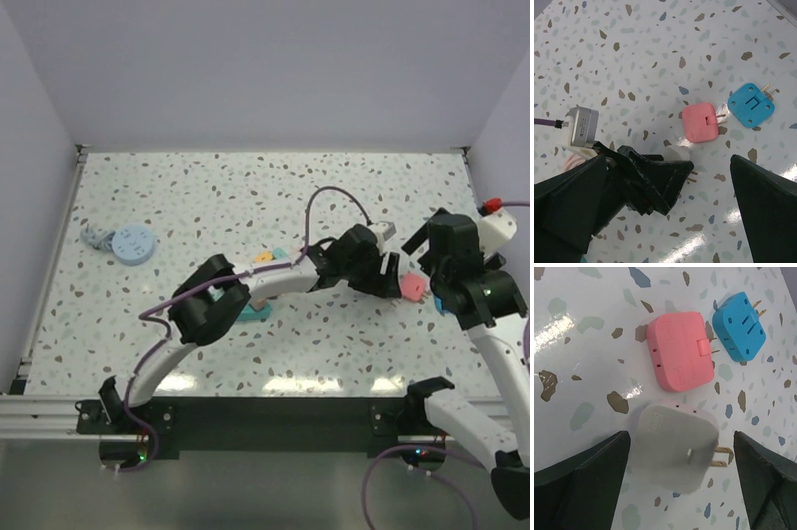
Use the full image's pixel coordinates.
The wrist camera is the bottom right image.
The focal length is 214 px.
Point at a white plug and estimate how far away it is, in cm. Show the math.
Pixel: (678, 450)
Opposite edges: (667, 489), (693, 408)
Size in the image = sqrt((693 - 667)^2 + (489 - 408)^2) = 85 px
Real size: about 6.0 cm
Distance from the camera = focal length * real size / size in the image = 214 * 6.0 / 85 = 15.1 cm
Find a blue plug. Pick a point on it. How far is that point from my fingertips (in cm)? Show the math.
Where the fingertips would meet: pixel (680, 435), depth: about 14.8 cm
Blue plug: pixel (738, 332), depth: about 22.2 cm
Forward = object depth - fingertip depth = 22.2 - 14.8 = 7.4 cm
Right of the fingertips: about 5.6 cm
Down from the fingertips: about -9.6 cm
Total distance = sqrt(forward^2 + right^2 + down^2) = sqrt(7.4^2 + 5.6^2 + (-9.6)^2) = 13.4 cm
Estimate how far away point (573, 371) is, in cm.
14.4
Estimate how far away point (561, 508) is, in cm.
7.1
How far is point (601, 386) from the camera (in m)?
0.155
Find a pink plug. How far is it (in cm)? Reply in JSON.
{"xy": [680, 350], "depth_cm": 17.8}
